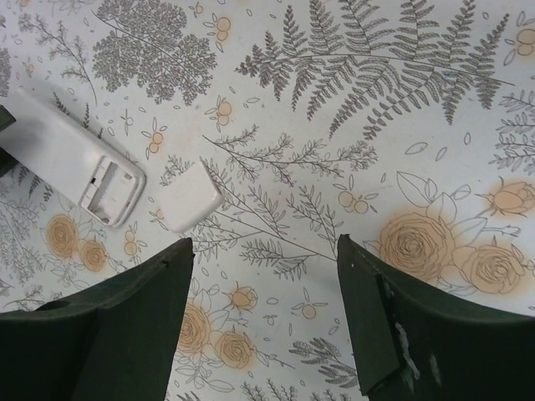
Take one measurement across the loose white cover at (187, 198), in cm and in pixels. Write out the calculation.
Real size: about 3.6 cm
Edges: (173, 181), (203, 218)
Size in the image = sqrt((203 - 173)^2 + (218 - 181)^2) = 48 px
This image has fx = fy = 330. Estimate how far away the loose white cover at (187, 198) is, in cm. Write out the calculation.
Distance = focal length * real size / size in the image = 330 * 3.6 / 48 = 24.8 cm
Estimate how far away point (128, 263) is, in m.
0.266
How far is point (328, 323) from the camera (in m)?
0.209
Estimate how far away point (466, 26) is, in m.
0.178
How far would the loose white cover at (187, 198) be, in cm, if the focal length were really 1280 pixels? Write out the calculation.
Distance = focal length * real size / size in the image = 1280 * 3.6 / 48 = 96.0 cm
